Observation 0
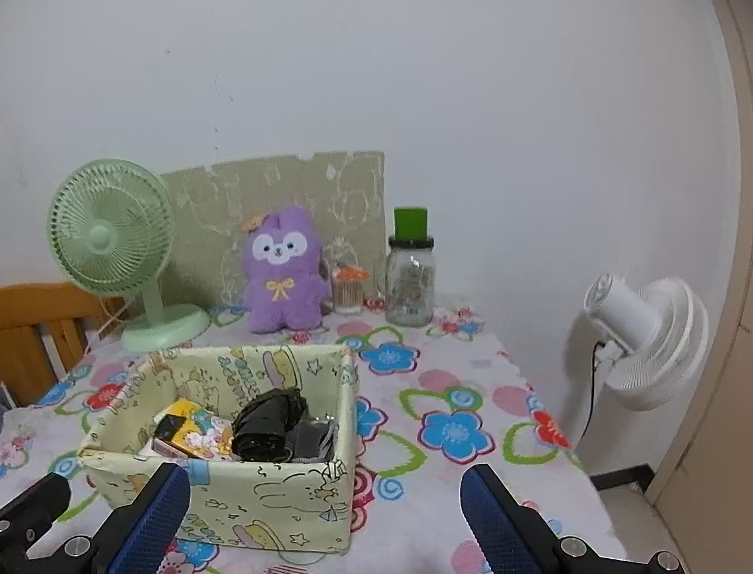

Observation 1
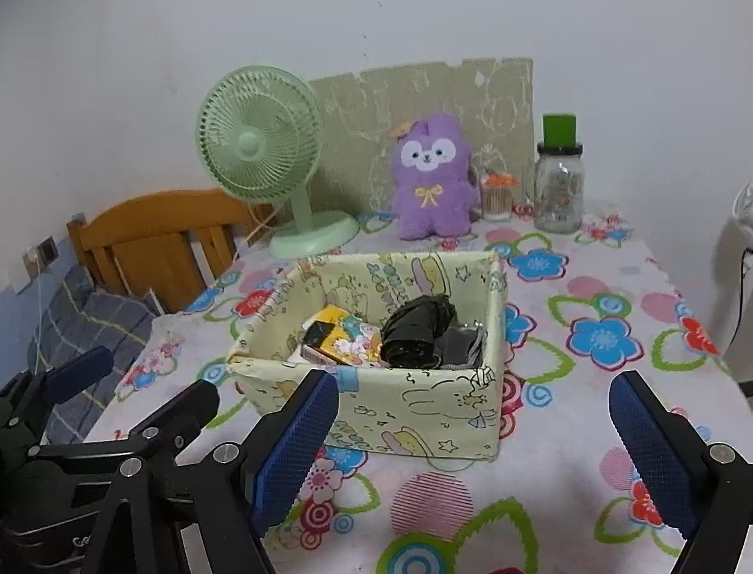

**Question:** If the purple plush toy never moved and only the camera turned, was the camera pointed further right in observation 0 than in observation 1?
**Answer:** yes

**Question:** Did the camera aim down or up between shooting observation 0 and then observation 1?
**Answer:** down

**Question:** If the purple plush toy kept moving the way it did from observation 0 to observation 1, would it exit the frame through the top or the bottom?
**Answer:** the top

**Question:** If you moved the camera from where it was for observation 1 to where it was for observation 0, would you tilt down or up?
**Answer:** up

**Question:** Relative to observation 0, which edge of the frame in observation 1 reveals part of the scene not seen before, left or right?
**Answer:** left

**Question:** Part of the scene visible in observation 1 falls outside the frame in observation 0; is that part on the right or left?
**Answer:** left

